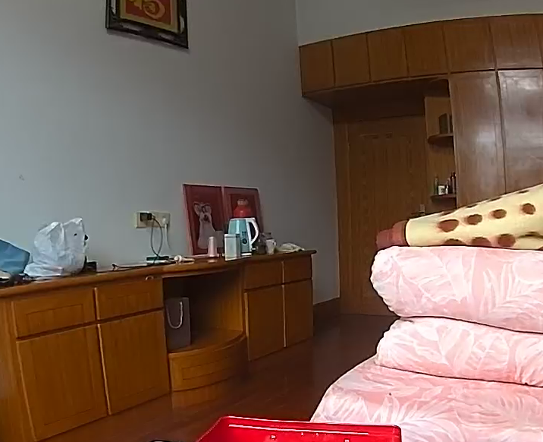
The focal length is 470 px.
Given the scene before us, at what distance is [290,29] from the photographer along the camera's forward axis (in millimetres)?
4145

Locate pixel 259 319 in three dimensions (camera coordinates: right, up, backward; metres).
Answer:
(-0.070, -0.583, -2.739)

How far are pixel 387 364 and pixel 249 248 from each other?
171.3 centimetres

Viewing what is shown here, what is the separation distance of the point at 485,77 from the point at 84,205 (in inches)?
117.79

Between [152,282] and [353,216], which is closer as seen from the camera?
[152,282]

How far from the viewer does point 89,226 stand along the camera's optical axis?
2340 mm

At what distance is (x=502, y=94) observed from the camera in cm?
321.2

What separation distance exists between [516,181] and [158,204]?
252.9 cm

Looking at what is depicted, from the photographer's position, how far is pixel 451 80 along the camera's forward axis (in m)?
3.454

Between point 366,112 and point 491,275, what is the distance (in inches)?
146.07

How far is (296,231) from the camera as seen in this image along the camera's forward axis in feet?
13.195

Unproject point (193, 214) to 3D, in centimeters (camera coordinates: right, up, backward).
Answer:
(-50.1, 4.8, -298.1)

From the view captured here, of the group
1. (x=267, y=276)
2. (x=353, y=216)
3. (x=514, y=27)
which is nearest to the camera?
(x=267, y=276)

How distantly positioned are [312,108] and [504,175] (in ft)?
6.267

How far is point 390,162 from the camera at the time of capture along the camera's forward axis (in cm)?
431.5

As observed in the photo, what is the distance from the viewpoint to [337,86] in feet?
13.226

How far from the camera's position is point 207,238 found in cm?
306.7

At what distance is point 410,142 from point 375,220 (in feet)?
2.696

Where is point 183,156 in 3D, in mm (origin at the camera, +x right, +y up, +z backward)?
(-556, 429, -2964)

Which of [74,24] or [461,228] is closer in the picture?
[461,228]

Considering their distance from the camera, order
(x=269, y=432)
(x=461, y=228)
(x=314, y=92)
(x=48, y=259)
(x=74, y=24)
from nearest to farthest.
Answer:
(x=269, y=432) < (x=461, y=228) < (x=48, y=259) < (x=74, y=24) < (x=314, y=92)

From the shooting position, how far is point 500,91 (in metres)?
3.226

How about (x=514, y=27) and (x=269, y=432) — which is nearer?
(x=269, y=432)
